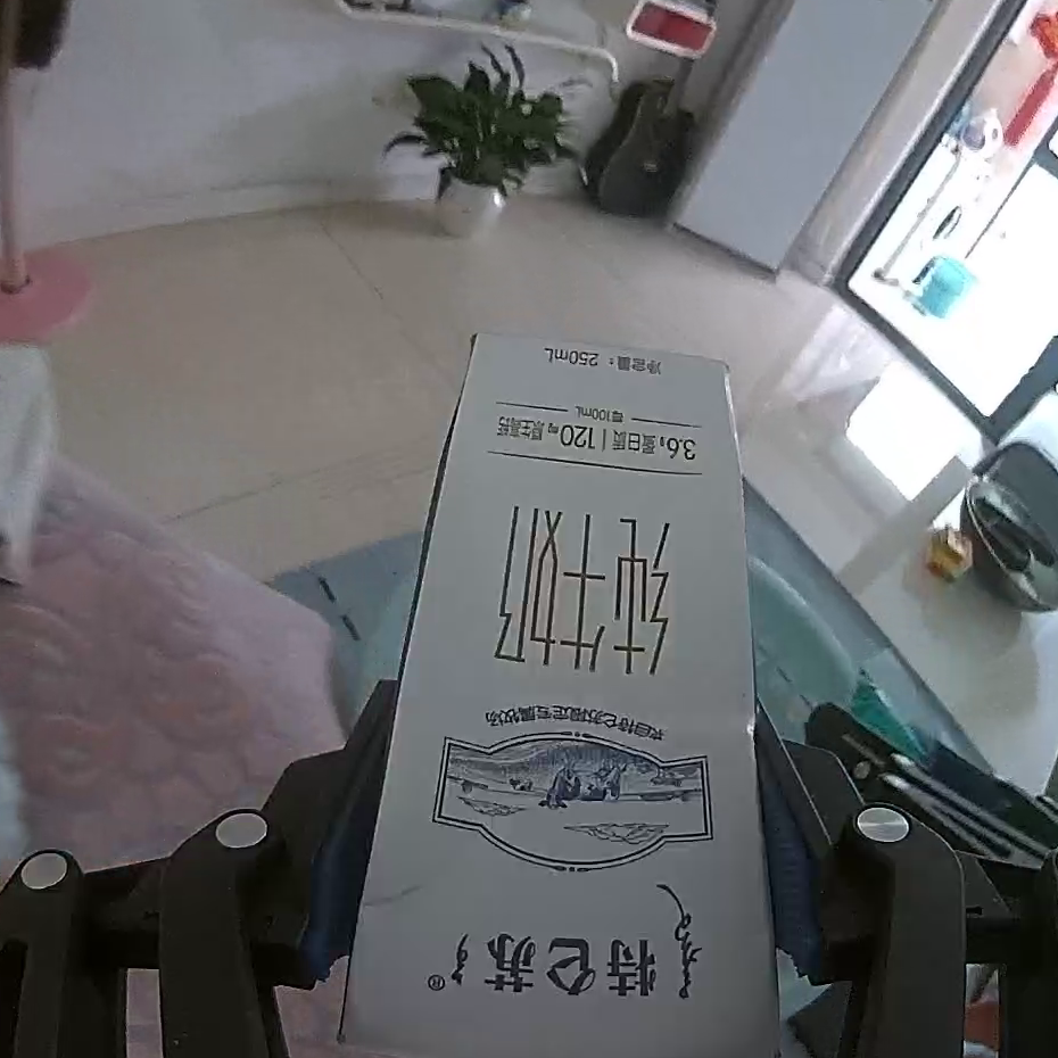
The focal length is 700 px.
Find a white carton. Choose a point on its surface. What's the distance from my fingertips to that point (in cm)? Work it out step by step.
Where the fingertips would meet: at (562, 702), depth ≈ 13.1 cm
White carton: at (562, 914), depth ≈ 8.1 cm
Ahead = object depth - fingertip depth = 8.1 - 13.1 = -5.0 cm
Right of the fingertips ≈ 0.0 cm
Down from the fingertips ≈ 1.7 cm
Total distance = √(ahead² + right² + down²) = √((-5.0)² + 0.0² + 1.7²) = 5.3 cm
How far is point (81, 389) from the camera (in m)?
1.04
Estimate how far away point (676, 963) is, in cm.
7.7
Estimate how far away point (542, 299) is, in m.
1.75
